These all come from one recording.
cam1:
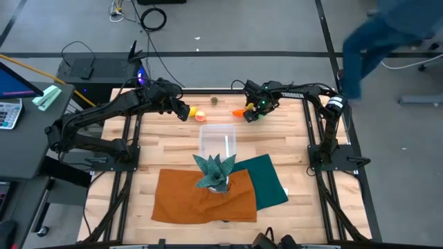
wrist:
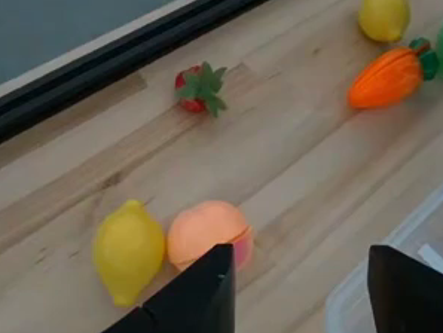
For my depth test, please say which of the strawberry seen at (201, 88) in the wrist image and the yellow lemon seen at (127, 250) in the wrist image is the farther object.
the strawberry

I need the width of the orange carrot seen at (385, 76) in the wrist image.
3.9 cm

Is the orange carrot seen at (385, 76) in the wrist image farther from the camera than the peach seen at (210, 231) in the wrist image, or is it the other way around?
the orange carrot

